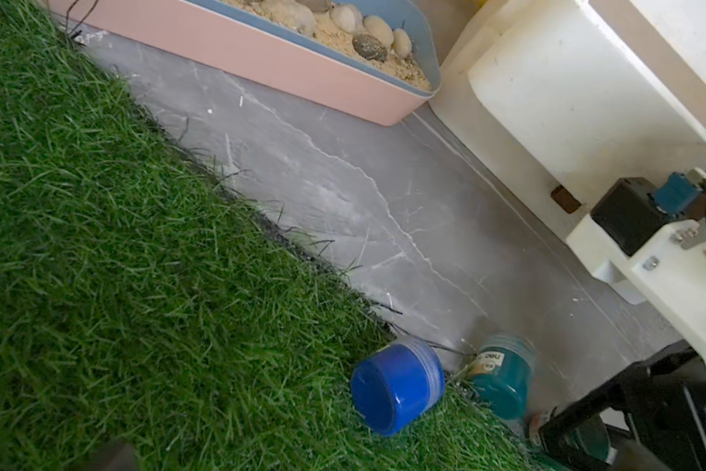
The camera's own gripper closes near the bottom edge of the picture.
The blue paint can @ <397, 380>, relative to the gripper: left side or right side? The blue paint can @ <397, 380>? right.
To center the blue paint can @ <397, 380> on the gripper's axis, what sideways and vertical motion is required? Move 0.01m right and 0.08m down.
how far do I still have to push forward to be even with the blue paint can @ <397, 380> About 0.09m, forward only.
